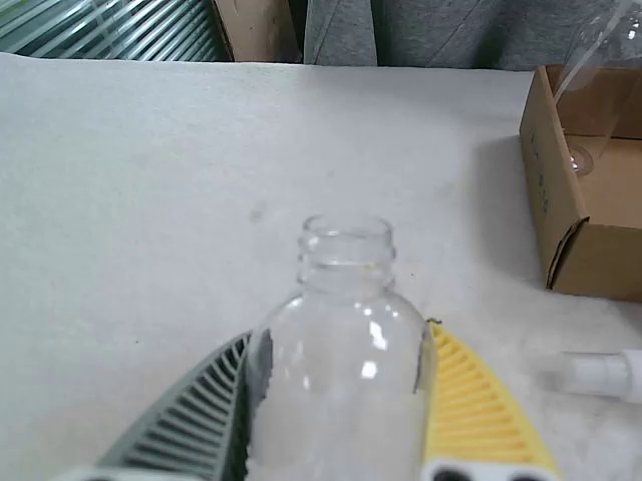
viewer distance to the surface at (418, 255)	279 mm
viewer distance to the surface at (607, 389)	195 mm
viewer distance to the surface at (147, 260)	300 mm
viewer distance to the surface at (423, 129)	370 mm
viewer distance to the surface at (523, 117)	345 mm
viewer distance to the surface at (612, 170)	321 mm
viewer distance to the surface at (76, 126)	428 mm
distance from the surface at (523, 117) to the surface at (76, 126)	392 mm
